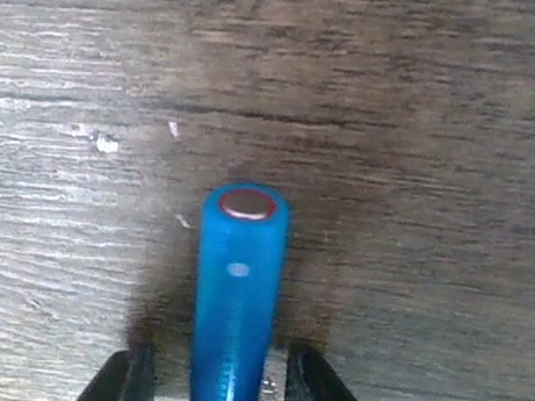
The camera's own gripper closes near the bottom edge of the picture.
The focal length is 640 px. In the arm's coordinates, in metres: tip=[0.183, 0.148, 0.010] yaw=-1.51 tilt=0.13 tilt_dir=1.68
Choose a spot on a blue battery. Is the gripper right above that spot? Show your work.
Blue battery: at (238, 316)
Going straight down, the gripper lands at: (236, 390)
Offset right in the image ~ 0.001 m
Offset up in the image ~ 0.019 m
Image right, in the arm's axes = (cos(yaw), sin(yaw)) = (cos(-1.51), sin(-1.51)) = (0.061, -0.998)
Image up, in the arm's axes = (-sin(yaw), cos(yaw)) = (0.998, 0.061)
Move = offset right * image right + offset up * image up = 0.001 * (0.061, -0.998) + 0.019 * (0.998, 0.061) = (0.019, 0.000) m
New position = tip + move = (0.183, 0.148) + (0.019, 0.000) = (0.202, 0.148) m
Distance to move = sqrt(0.019**2 + 0.000**2) = 0.019 m
Lined up (within 0.02 m)? 0.019 < 0.02, so yes
